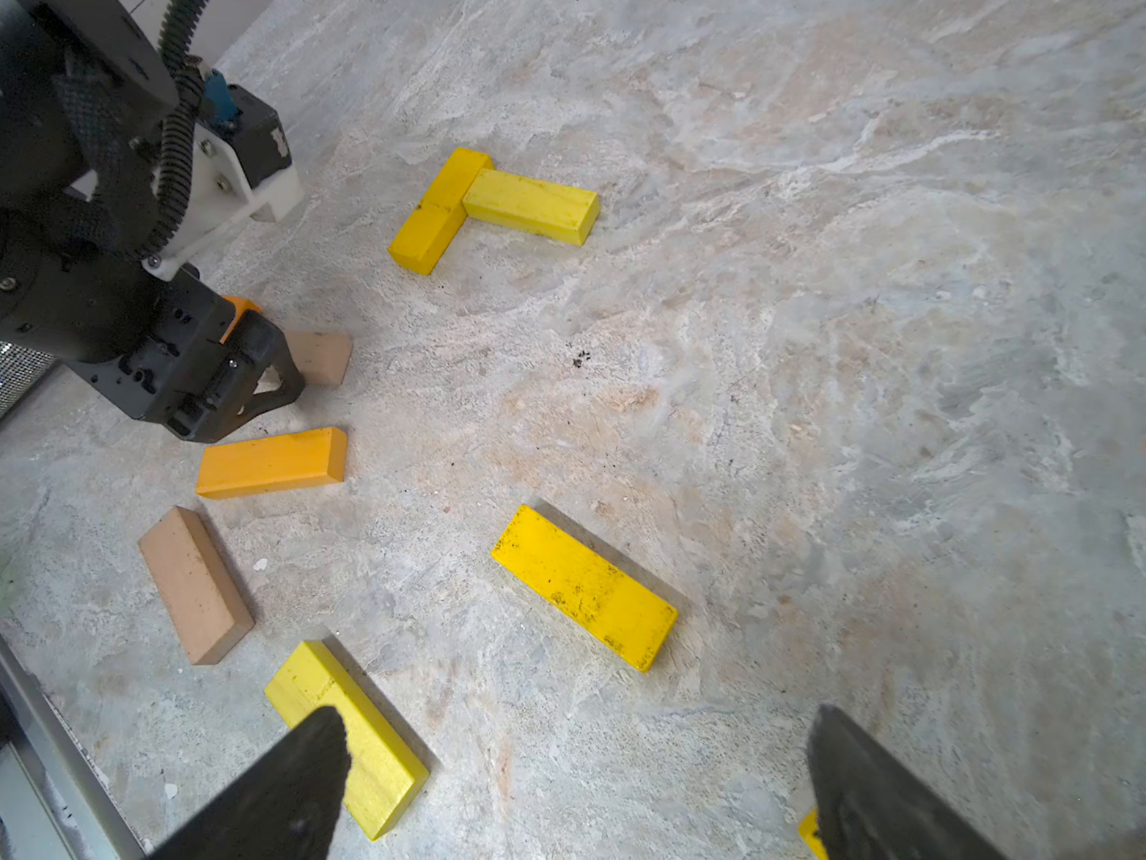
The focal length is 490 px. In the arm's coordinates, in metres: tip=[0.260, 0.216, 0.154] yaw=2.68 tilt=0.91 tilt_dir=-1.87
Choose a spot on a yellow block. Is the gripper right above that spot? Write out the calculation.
Yellow block: pixel (568, 574)
Going straight down, the gripper lands at: (638, 706)
Error right in the image ~ -0.029 m
Error up in the image ~ 0.052 m
Image right, in the arm's axes = (cos(yaw), sin(yaw)) = (cos(2.68), sin(2.68)) = (-0.895, 0.445)
Image up, in the arm's axes = (-sin(yaw), cos(yaw)) = (-0.445, -0.895)
Move = error right * image right + error up * image up = -0.029 * (-0.895, 0.445) + 0.052 * (-0.445, -0.895) = (0.003, -0.059) m
New position = tip + move = (0.260, 0.216) + (0.003, -0.059) = (0.263, 0.157) m
Distance to move = sqrt(0.003**2 + (-0.059)**2) = 0.059 m
Lined up (within 0.02 m)? 0.059 >= 0.02, so no
